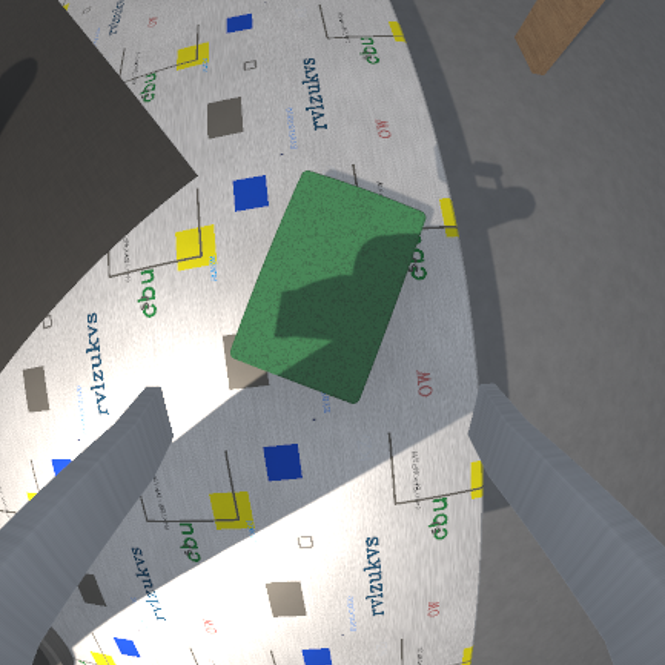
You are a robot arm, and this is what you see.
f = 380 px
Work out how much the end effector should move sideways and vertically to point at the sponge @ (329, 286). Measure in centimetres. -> That's 0.4 cm to the right and 1.4 cm up.
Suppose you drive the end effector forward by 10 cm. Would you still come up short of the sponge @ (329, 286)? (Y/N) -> N
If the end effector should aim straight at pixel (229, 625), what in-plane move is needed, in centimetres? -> Go 6.3 cm to the left and 20.0 cm down.
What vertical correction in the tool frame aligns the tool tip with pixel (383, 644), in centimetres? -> Just 21.3 cm down.
